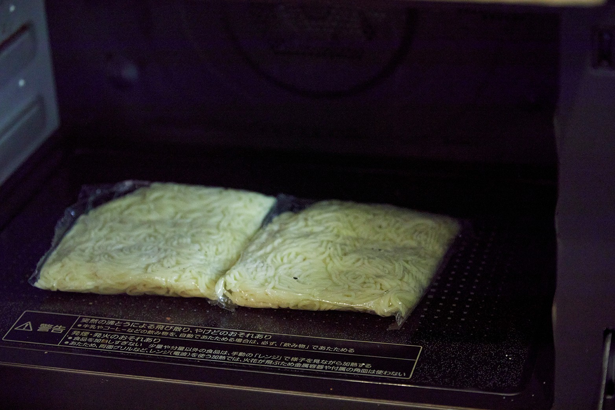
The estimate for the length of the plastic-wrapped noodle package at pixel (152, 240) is seventeen centimetres.
